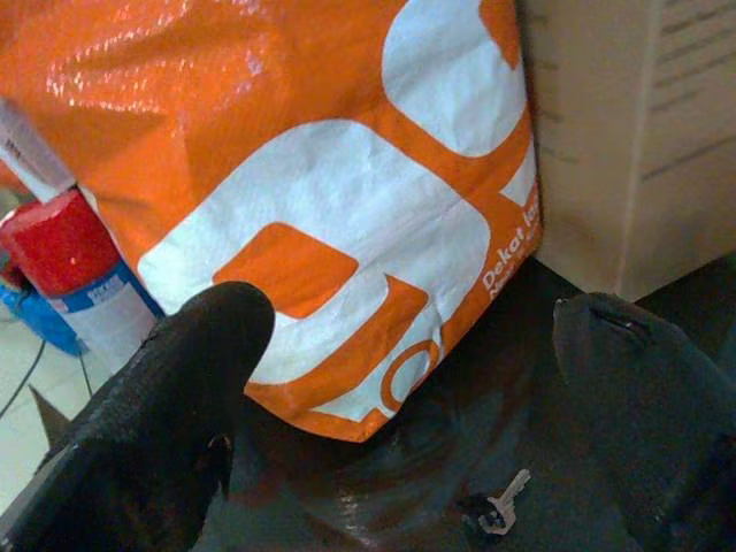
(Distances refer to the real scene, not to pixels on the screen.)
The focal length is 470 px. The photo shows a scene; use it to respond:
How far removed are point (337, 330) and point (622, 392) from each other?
22.2 cm

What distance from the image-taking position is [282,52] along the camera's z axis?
0.700 ft

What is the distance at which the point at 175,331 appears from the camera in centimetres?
7.5

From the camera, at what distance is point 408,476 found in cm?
32.9

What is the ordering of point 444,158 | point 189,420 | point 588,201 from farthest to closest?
point 588,201
point 444,158
point 189,420

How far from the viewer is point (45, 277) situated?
32.7 centimetres

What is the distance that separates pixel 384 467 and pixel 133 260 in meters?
0.218

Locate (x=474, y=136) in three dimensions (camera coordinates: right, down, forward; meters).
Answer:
(0.063, -0.086, 0.289)

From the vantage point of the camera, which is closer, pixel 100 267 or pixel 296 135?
pixel 296 135

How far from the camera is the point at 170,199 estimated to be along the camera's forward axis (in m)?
0.237

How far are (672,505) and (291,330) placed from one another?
234 mm

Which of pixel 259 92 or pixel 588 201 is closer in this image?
pixel 259 92

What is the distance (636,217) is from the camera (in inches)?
13.53

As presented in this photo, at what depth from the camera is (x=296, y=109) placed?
226 mm

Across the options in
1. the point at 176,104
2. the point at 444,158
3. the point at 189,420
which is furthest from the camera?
the point at 444,158

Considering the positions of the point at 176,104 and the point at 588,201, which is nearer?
the point at 176,104

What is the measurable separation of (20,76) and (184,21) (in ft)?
0.281

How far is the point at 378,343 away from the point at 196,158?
158mm

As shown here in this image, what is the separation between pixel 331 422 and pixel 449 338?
0.104 m

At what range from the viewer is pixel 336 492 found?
0.334m

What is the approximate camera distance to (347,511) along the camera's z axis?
12.70 inches

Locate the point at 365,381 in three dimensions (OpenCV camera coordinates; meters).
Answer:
(-0.005, 0.071, 0.316)

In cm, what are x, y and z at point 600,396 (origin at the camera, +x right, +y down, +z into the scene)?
(4.1, 2.1, 8.4)
